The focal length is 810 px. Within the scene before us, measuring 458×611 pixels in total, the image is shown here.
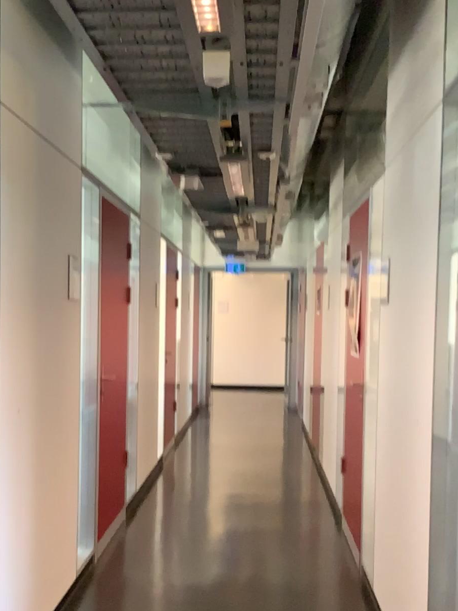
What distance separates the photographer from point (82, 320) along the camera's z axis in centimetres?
429

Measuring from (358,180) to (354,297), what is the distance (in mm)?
664

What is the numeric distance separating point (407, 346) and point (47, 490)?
67.7 inches

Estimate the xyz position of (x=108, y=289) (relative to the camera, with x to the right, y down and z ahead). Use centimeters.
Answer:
(-71, -9, 474)

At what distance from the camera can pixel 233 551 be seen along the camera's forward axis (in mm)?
4825

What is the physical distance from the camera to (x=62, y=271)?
3.88 meters

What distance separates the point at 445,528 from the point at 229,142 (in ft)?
8.42

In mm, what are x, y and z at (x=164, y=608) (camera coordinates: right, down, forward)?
(-322, 1530, 4020)

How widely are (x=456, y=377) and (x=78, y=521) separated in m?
2.50

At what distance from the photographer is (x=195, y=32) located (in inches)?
99.5

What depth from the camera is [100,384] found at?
182 inches

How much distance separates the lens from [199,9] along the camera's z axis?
2233 millimetres

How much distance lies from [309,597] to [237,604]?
0.42 meters

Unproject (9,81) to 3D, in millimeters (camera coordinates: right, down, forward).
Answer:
(-719, -732, 2683)

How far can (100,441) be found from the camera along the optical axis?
4.62 metres

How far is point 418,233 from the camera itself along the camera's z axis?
3.21 m

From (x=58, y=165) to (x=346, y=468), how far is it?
240 centimetres

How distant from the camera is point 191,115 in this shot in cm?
408
